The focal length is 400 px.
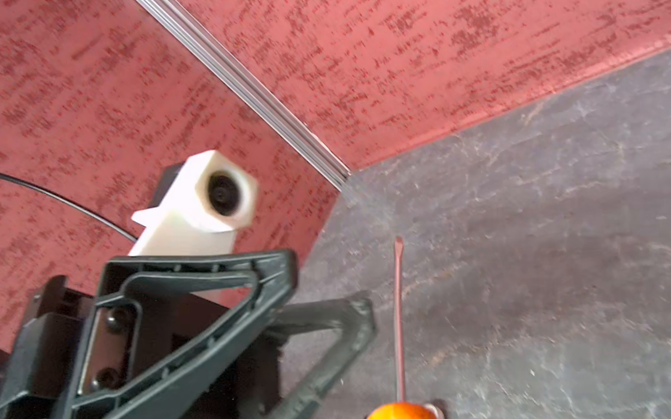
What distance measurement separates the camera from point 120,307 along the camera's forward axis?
0.15 metres

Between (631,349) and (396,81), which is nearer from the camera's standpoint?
(631,349)

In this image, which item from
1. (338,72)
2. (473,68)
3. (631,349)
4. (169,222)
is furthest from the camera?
(338,72)

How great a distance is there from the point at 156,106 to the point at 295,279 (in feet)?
2.31

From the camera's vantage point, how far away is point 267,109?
2.757 feet

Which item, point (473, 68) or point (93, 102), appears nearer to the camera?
point (473, 68)

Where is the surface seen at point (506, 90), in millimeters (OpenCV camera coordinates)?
(251, -160, 570)

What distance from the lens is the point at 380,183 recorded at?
2.391 ft

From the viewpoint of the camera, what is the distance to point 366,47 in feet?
2.10

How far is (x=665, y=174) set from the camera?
313mm

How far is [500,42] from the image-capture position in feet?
1.72

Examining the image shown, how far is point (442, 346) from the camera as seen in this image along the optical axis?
395 millimetres

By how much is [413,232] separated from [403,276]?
72 millimetres

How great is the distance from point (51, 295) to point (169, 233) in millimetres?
57

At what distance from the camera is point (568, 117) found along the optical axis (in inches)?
17.83

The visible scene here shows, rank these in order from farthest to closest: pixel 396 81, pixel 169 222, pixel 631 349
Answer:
pixel 396 81, pixel 631 349, pixel 169 222

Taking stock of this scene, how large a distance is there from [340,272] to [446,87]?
0.32 metres

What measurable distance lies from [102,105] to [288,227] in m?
0.34

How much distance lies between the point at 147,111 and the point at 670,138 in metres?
0.73

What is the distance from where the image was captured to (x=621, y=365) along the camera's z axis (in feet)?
0.83

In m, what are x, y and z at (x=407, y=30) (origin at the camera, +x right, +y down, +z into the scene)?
(0.107, -0.232, 0.583)

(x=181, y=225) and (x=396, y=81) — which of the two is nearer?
(x=181, y=225)

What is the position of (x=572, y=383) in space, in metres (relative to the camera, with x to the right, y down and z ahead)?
(0.181, 0.125, 0.273)
